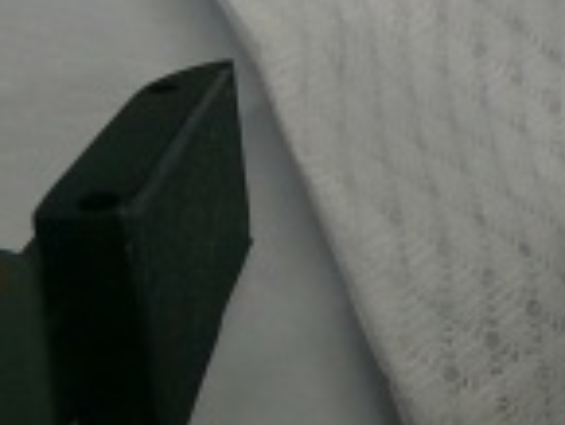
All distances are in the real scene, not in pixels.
Operator: Checking: how far is pixel column 196, row 259 from pixel column 473, row 352? Tell me briefly.
Robot: Around 49 mm, point to point.
Operator: Tell me the distance between the camera and pixel column 543, row 87. Answer in a sentence.
Robot: Its depth is about 126 mm.
Operator: Give me the range from the camera to pixel column 485, row 368. Tell me briefly.
Robot: 118 mm, roughly.
Operator: How far is pixel column 368, row 13 from me, looking through this camera? Tell me briefly.
Robot: Looks like 122 mm.
Operator: what is distance between pixel column 551, row 5 and pixel column 543, row 87
Tell me briefly.
Robot: Around 14 mm, point to point.
Operator: From this vantage point, how far off is pixel column 473, row 352? Tell me briefly.
Robot: 118 mm.
Operator: Pixel column 196, row 259 is how far from the camera? Tell me briefly.
Robot: Depth: 87 mm.
Operator: Work out how far pixel column 551, row 5 is from the camera's viewpoint. Answer in a sentence.
Robot: It's 129 mm away.
